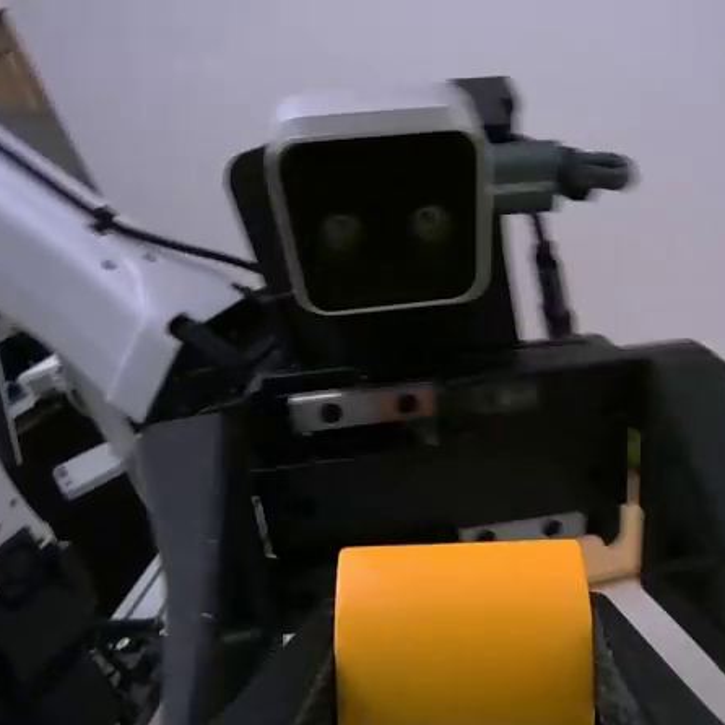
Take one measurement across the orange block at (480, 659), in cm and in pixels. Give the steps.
Actual size: about 3.2 cm
Edges: (336, 666), (593, 655)
Apparent size = sqrt((593 - 336)^2 + (666 - 655)^2) = 257 px
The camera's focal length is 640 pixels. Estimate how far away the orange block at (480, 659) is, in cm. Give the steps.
Distance from the camera = focal length * actual size / apparent size = 640 * 3.2 / 257 = 8.0 cm
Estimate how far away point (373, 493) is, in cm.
16.8
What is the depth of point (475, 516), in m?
0.17
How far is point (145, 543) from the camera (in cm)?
117.2
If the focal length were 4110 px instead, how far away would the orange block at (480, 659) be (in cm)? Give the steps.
Distance from the camera = focal length * actual size / apparent size = 4110 * 3.2 / 257 = 51.2 cm
